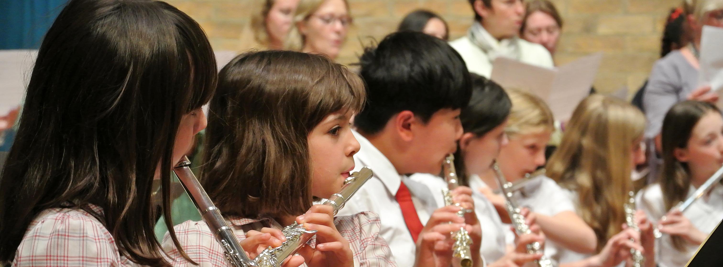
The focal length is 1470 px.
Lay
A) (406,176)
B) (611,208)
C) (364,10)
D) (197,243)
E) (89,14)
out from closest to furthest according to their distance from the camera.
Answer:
(89,14) < (197,243) < (406,176) < (611,208) < (364,10)

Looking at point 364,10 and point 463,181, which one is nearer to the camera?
point 463,181

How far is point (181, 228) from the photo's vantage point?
2.23 meters

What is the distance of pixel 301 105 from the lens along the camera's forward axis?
2340 millimetres

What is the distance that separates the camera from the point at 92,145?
70.0 inches

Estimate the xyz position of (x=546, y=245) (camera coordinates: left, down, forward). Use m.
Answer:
(-0.56, 0.34, 4.45)

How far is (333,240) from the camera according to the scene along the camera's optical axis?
2.15m

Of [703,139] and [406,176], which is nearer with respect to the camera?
[406,176]

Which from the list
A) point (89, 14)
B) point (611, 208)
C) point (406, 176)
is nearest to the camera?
point (89, 14)

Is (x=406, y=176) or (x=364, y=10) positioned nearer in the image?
(x=406, y=176)

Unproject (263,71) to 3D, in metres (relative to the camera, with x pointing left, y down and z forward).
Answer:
(0.16, -0.10, 2.37)

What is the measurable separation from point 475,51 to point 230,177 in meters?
3.59

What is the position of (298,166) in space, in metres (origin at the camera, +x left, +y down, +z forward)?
(0.10, 0.05, 2.31)

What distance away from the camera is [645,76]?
8180 mm

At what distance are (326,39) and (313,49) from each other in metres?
0.10

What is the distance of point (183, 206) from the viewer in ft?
8.87

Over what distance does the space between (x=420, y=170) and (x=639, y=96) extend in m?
3.42

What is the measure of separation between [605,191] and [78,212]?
3.27 metres

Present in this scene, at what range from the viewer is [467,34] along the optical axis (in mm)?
6336

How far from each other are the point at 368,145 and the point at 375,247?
0.71 m

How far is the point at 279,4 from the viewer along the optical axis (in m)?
5.20

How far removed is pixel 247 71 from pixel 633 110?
9.72 feet

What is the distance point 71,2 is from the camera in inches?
71.9
